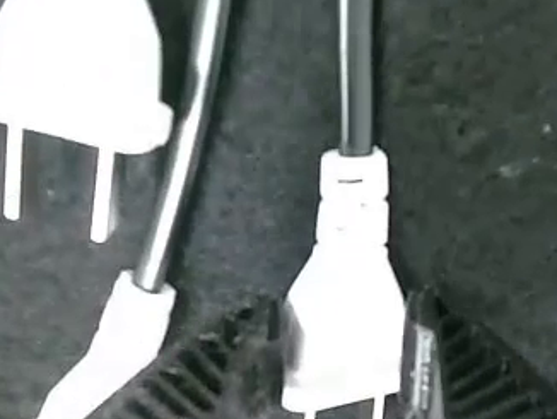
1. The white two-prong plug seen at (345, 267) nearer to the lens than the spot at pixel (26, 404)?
yes
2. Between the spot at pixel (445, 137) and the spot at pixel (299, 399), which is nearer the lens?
the spot at pixel (445, 137)
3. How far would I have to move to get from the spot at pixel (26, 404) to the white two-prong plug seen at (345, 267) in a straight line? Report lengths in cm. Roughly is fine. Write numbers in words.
seven centimetres
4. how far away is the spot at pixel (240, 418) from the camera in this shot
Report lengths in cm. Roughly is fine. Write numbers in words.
eleven centimetres
